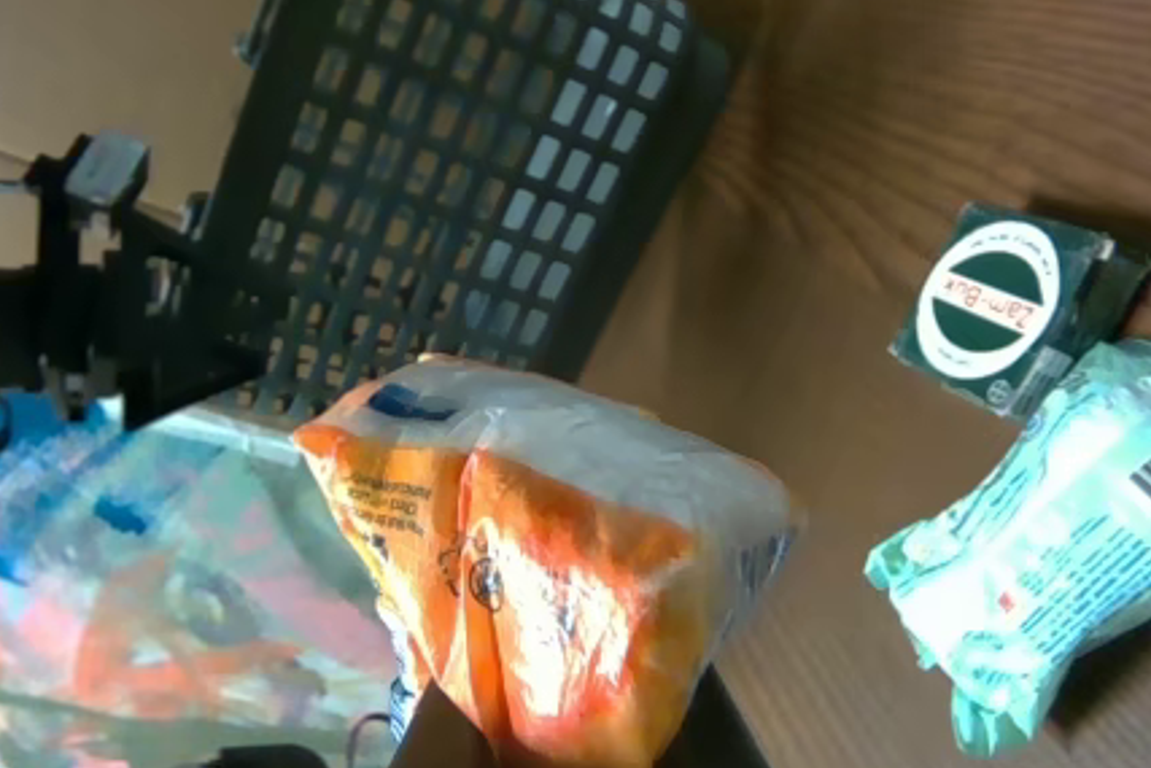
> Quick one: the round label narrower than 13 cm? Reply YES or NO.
YES
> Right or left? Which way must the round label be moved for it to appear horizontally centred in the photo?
Left
